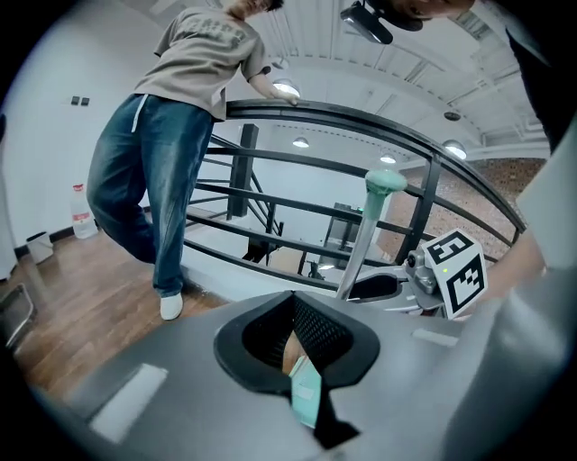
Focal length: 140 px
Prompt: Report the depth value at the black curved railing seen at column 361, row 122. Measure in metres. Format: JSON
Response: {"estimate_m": 0.37}

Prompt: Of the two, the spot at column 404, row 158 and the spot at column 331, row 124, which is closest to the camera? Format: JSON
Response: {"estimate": "spot at column 331, row 124"}

